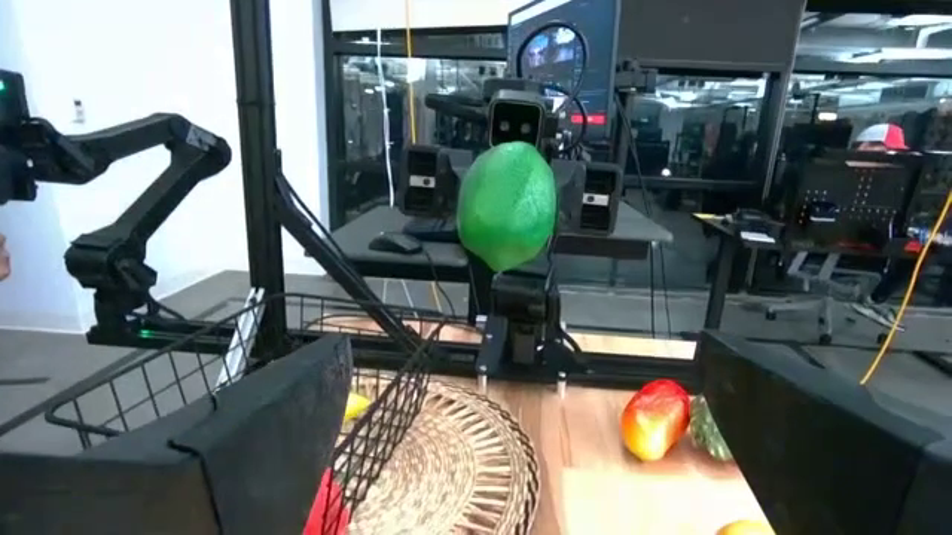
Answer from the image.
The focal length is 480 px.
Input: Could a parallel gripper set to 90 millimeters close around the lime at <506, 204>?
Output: Yes
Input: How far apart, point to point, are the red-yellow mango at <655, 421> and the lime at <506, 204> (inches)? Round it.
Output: approx 13 inches
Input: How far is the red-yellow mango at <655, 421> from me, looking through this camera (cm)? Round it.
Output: I'd estimate 51 centimeters.
